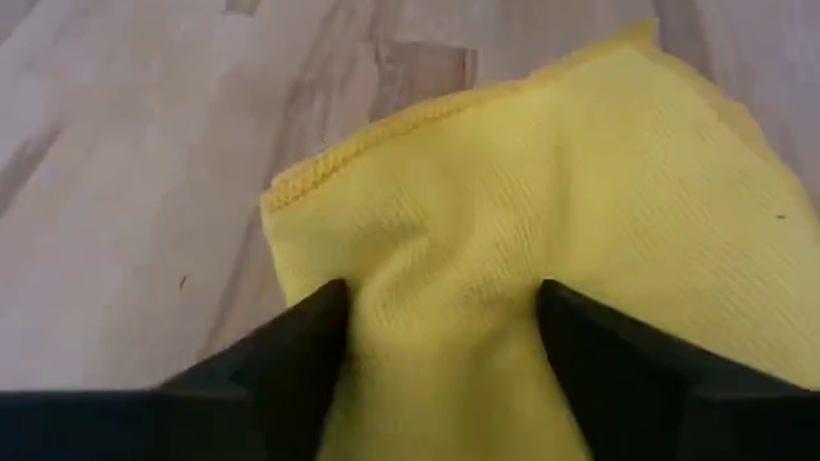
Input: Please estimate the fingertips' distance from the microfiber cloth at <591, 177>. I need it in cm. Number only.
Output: 5.3
